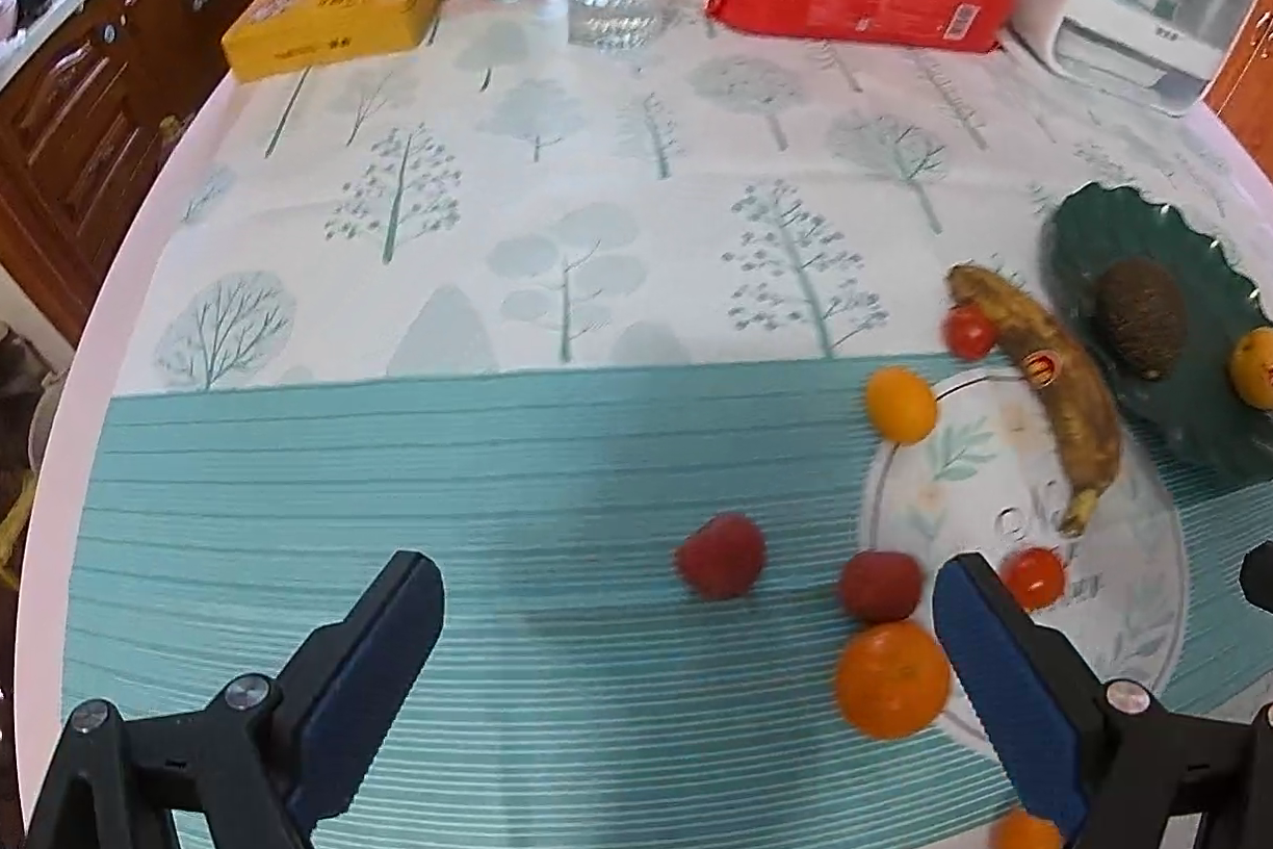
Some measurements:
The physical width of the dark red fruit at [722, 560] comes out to 3.3 cm.
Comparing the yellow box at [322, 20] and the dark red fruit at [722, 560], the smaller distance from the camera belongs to the dark red fruit.
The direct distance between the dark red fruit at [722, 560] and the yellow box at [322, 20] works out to 50.1 cm.
